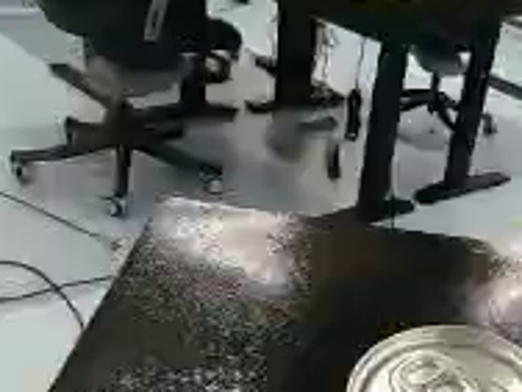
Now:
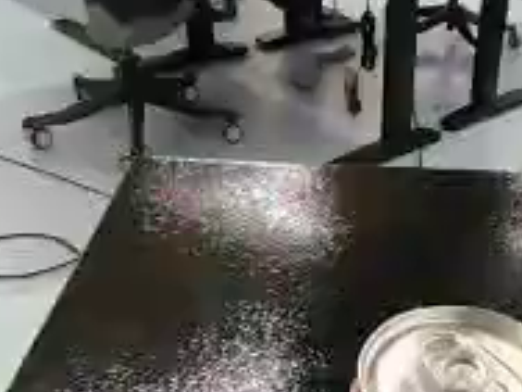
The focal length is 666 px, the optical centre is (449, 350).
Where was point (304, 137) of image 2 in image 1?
[282, 195]
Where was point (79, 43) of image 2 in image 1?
[73, 87]
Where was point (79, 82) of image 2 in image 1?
[69, 123]
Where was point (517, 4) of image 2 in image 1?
[494, 96]
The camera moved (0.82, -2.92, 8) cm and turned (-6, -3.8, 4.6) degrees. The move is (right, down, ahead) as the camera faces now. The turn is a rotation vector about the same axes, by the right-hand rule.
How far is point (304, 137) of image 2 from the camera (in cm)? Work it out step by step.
Match in image 1: (282, 195)
Lens distortion: small
Corrected for the turn = (282, 195) rotated by (6, 3.8, -4.6) degrees = (309, 135)
Parallax in x = 309 - 304 = 5 px, too small to triangulate
Depth: about 236.3 cm
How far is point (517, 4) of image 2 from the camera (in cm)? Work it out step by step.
Match in image 1: (494, 96)
Lens distortion: small
Corrected for the turn = (494, 96) rotated by (6, 3.8, -4.6) degrees = (517, 6)
Parallax in y = 6 - 4 = 2 px, too small to triangulate
Depth: about 386.4 cm
